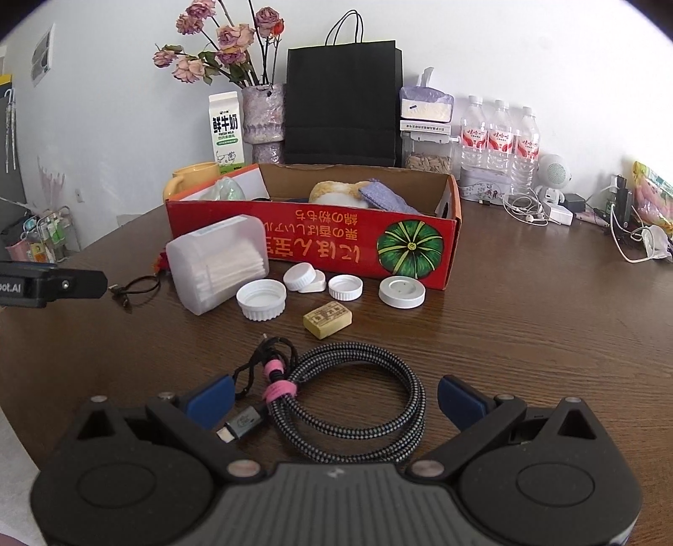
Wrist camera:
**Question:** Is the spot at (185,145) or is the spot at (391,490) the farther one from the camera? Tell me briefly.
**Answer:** The spot at (185,145) is deeper.

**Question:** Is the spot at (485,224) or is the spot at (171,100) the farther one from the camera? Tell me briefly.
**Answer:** The spot at (171,100) is deeper.

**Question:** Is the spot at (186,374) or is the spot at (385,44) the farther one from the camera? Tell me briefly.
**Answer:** The spot at (385,44) is deeper.

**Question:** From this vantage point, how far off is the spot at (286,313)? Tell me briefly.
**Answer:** About 25.1 centimeters.

